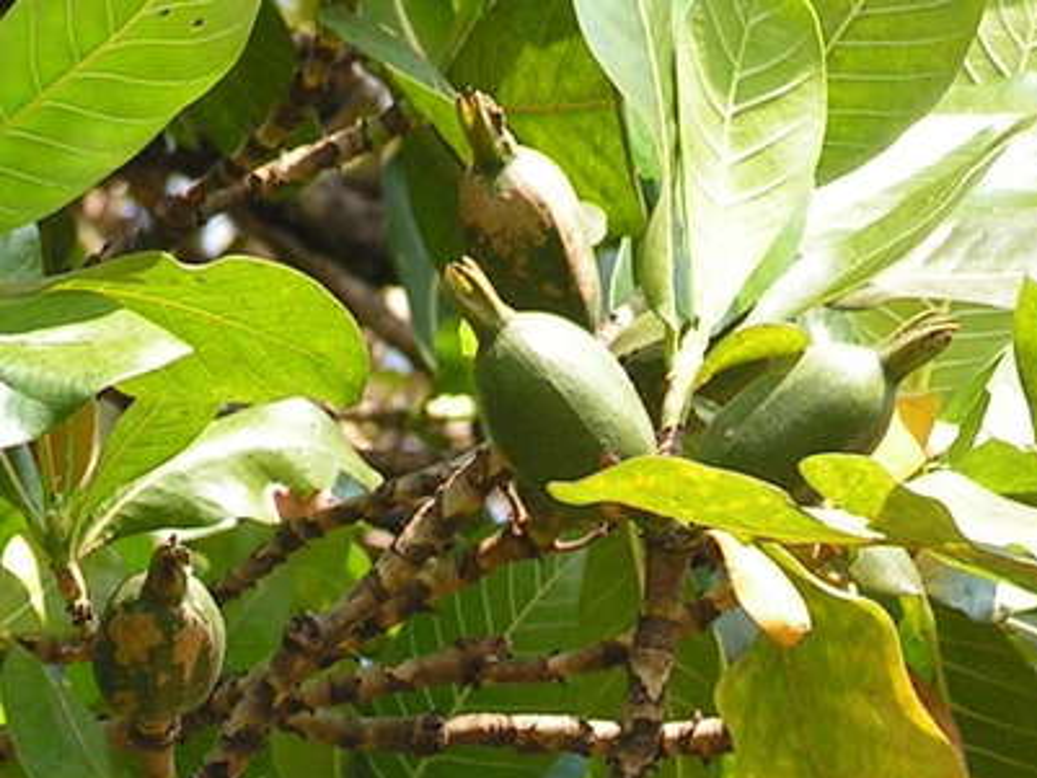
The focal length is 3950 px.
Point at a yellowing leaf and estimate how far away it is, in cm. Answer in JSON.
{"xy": [764, 590], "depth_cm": 114.1}
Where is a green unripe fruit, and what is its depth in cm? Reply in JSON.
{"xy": [818, 404], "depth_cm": 118.0}
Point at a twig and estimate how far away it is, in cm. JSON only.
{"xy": [500, 732], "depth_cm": 135.5}
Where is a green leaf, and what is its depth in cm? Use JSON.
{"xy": [1004, 538], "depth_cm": 114.0}
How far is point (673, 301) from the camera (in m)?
1.27
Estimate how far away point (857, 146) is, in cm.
134.0
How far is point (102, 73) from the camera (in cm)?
125.4
